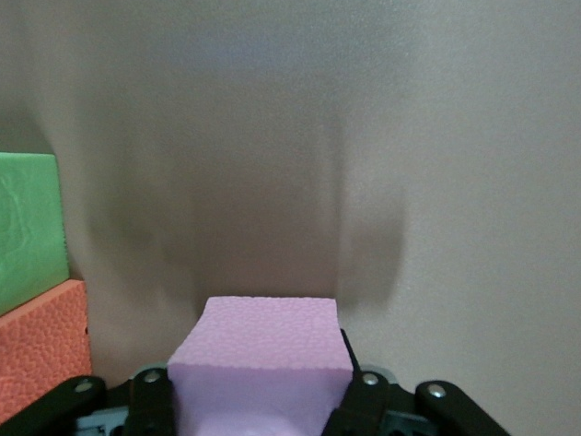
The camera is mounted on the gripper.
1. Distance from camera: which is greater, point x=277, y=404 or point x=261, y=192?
point x=261, y=192
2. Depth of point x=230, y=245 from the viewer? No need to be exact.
163 mm
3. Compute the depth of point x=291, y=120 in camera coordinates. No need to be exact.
150 mm
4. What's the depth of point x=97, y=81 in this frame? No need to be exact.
153 mm
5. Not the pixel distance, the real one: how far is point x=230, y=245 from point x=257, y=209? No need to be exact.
21 mm
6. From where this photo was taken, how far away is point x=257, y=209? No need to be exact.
159 mm
